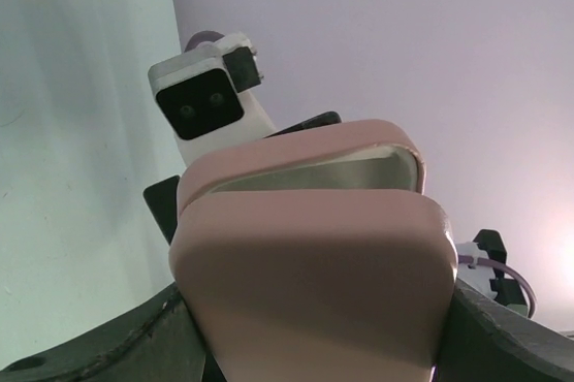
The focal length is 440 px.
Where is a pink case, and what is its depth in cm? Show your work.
Location: (313, 269)
Endpoints: (202, 331), (454, 274)
Apparent size = sqrt((454 - 202)**2 + (331 - 274)**2) = 258 px
True size ~ 6.9 cm
Distance from the camera = focal length * true size / apparent size = 440 * 6.9 / 258 = 11.8 cm
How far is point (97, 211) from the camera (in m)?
0.377
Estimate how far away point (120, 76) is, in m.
0.437
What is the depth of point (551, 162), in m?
0.807
